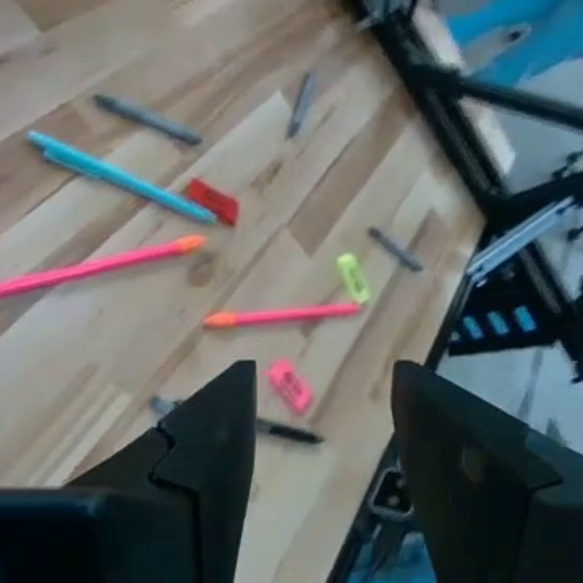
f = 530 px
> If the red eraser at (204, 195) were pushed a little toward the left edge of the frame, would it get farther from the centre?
Yes
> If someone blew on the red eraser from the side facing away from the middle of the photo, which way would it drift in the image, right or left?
Right
